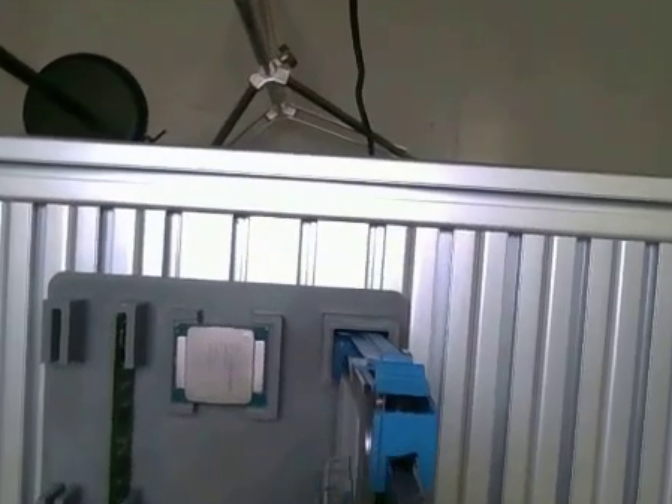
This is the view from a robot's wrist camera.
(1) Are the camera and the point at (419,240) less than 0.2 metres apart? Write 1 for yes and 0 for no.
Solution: 0
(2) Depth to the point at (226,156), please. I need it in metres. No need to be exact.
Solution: It's about 0.35 metres away.
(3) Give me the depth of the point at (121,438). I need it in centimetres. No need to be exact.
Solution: About 32 centimetres from the camera.
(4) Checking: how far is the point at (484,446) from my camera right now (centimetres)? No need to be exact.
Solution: 34 centimetres from the camera.
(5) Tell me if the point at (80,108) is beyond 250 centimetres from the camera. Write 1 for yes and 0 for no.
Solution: 0
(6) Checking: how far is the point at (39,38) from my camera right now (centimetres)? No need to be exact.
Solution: About 116 centimetres.
